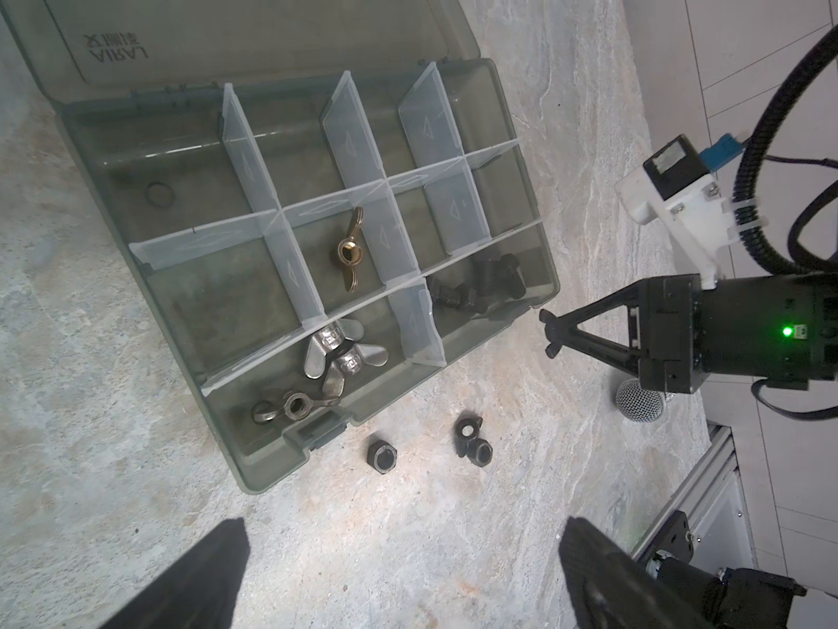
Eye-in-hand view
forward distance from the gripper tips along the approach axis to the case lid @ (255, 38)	0.249 meters
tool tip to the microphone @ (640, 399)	0.437 meters
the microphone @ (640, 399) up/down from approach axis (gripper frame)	down 0.169 meters
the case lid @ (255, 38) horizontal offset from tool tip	left 0.102 meters
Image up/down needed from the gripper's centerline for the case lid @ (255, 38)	up
